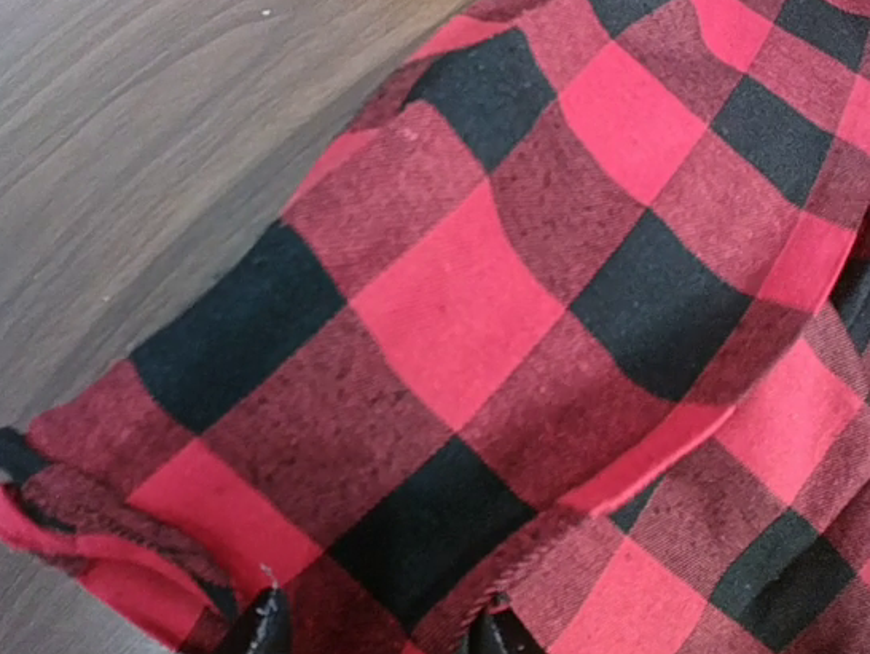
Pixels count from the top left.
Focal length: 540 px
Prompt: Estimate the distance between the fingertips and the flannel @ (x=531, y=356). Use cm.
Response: 7.0

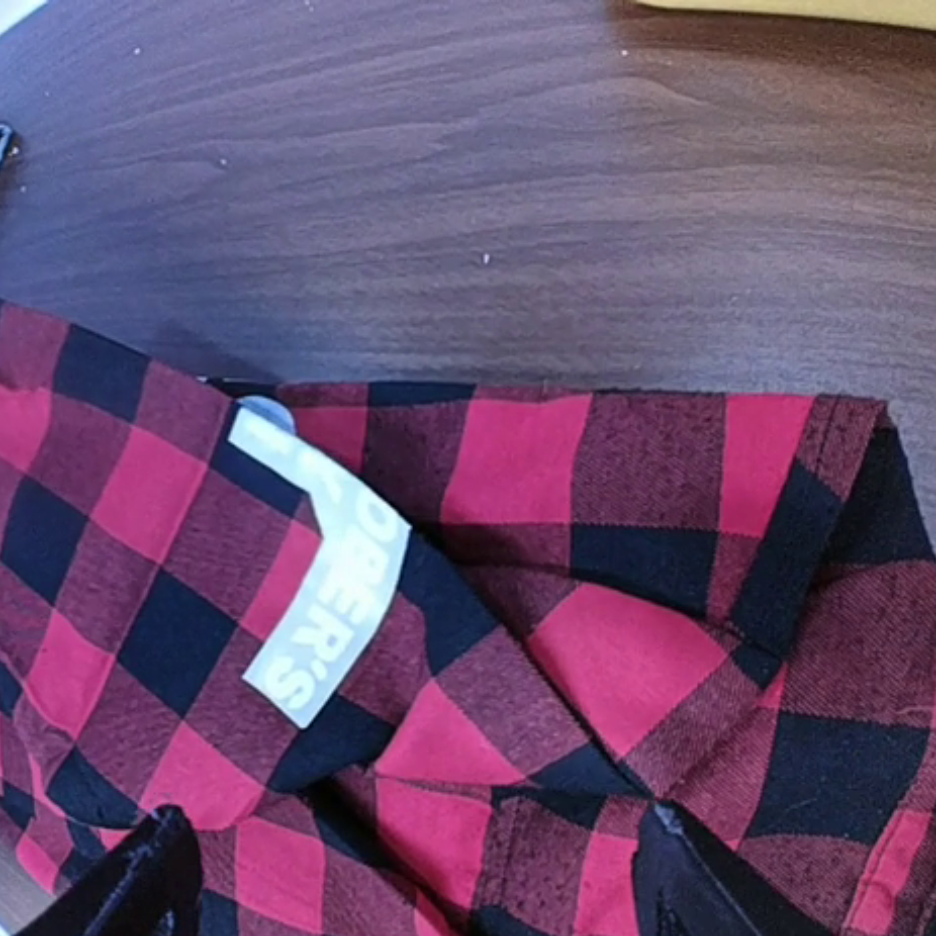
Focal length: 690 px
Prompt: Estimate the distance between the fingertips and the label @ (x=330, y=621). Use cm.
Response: 10.5

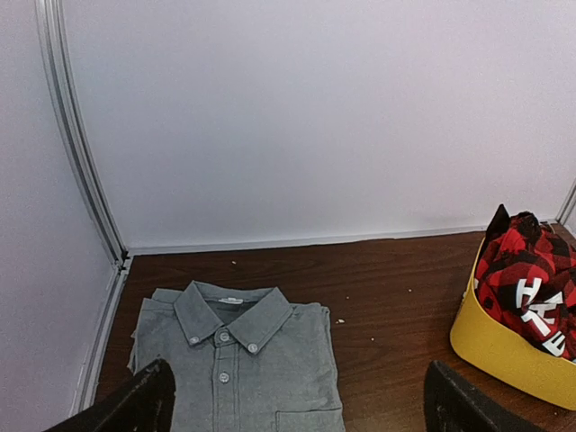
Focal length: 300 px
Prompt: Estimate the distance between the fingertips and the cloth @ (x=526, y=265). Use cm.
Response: 32.3

